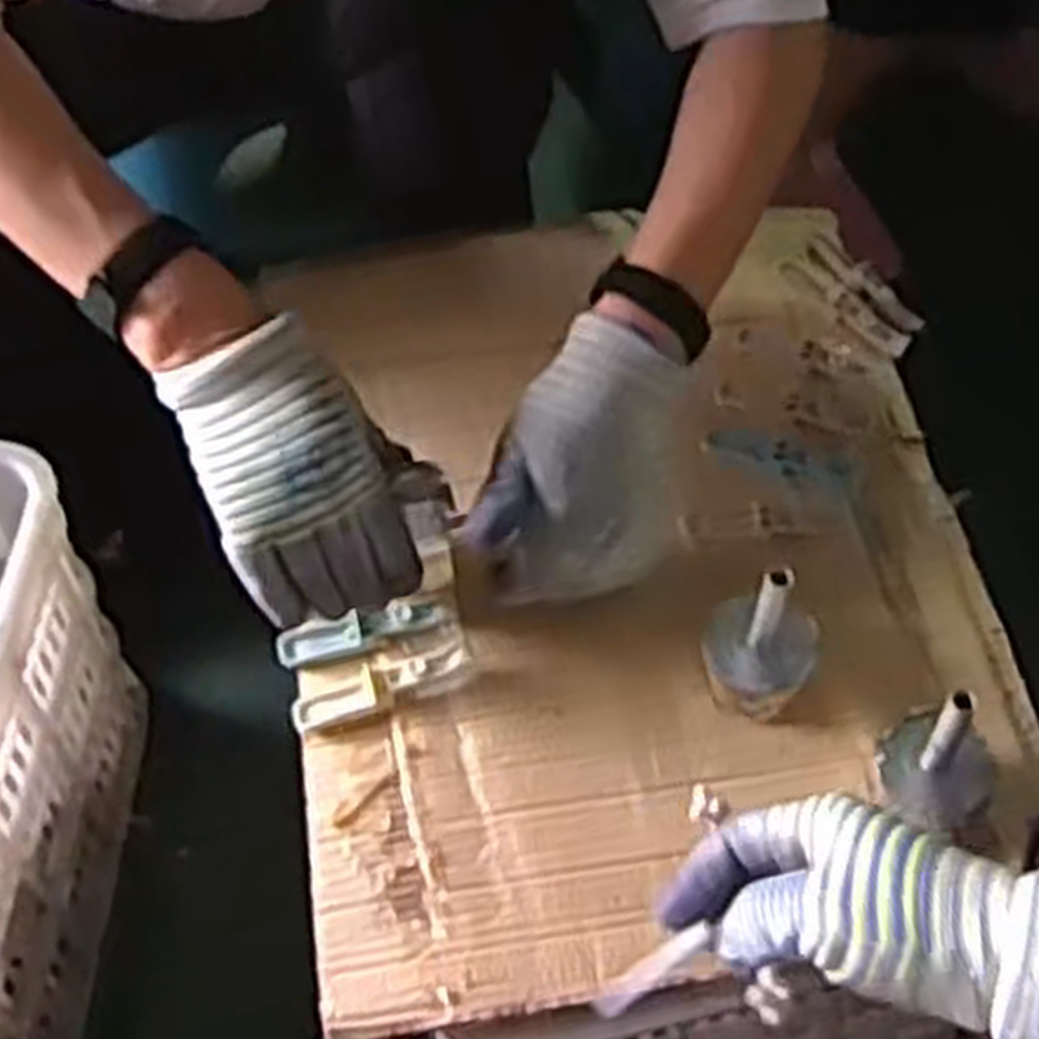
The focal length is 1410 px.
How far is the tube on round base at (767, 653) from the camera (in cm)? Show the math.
Endpoints: (770, 568), (770, 720)
True span ≈ 8.3 cm
Span in the image = 720 - 568 = 152 px
Distance = focal length · true span / span in the image = 1410 · 8.3 / 152 = 77.0 cm
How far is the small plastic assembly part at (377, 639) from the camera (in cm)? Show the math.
Endpoints: (277, 654), (455, 612)
True span ≈ 10.5 cm
Span in the image = √((455 - 277)² + (654 - 612)²) = 183 px
Distance = focal length · true span / span in the image = 1410 · 10.5 / 183 = 80.9 cm
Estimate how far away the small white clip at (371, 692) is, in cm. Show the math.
Endpoints: (292, 710), (472, 662)
True span ≈ 10.5 cm
Span in the image = √((472 - 292)² + (710 - 662)²) = 186 px
Distance = focal length · true span / span in the image = 1410 · 10.5 / 186 = 79.6 cm
